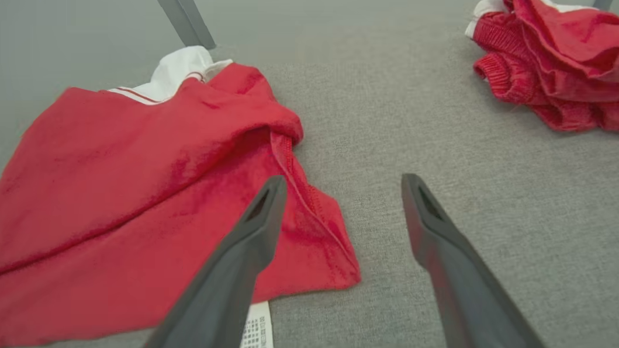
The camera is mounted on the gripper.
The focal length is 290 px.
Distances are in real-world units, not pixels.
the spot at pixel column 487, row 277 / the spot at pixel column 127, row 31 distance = 84.5 centimetres.
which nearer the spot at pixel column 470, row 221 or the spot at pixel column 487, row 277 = The spot at pixel column 487, row 277.
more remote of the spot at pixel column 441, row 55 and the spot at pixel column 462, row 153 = The spot at pixel column 441, row 55.
